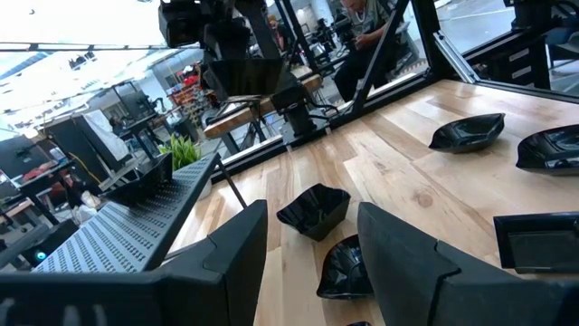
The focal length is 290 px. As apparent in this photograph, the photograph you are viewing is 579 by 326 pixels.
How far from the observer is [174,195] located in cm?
40.3

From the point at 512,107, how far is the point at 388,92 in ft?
1.04

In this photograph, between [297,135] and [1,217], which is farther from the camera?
[1,217]

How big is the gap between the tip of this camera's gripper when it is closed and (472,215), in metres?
0.26

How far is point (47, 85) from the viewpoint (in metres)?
3.80

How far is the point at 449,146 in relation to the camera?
0.41 meters

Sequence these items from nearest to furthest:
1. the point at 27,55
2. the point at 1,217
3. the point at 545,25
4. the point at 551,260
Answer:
the point at 551,260, the point at 545,25, the point at 1,217, the point at 27,55

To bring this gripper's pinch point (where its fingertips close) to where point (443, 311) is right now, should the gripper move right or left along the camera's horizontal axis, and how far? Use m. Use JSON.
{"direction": "right", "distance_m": 0.021}

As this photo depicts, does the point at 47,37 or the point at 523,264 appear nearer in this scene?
the point at 523,264

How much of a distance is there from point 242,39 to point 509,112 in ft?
1.35

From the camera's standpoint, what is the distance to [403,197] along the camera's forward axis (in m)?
0.38

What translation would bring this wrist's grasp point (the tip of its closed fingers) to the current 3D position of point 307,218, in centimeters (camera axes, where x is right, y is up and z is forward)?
(1.2, -5.8, 31.5)

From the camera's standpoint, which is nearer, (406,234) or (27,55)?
(406,234)

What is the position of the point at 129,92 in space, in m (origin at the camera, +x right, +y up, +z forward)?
(-2.181, 0.979, 3.921)

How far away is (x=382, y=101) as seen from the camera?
726 millimetres

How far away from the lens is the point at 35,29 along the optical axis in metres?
3.60

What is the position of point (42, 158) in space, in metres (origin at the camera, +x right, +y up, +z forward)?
(-2.650, 0.070, 3.074)

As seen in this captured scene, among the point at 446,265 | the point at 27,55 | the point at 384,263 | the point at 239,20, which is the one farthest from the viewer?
the point at 27,55

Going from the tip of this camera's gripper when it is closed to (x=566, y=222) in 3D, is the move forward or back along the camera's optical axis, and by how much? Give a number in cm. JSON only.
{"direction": "forward", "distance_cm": 13.4}

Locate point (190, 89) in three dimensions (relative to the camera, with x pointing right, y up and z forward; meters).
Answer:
(-1.418, 1.069, 4.095)

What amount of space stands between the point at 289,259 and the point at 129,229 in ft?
0.65

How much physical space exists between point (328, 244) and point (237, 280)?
12.31 inches

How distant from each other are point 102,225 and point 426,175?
46.2 cm

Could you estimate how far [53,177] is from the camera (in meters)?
2.86

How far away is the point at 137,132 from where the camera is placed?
3.44 m

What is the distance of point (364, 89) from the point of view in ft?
2.43

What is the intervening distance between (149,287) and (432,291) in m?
0.06
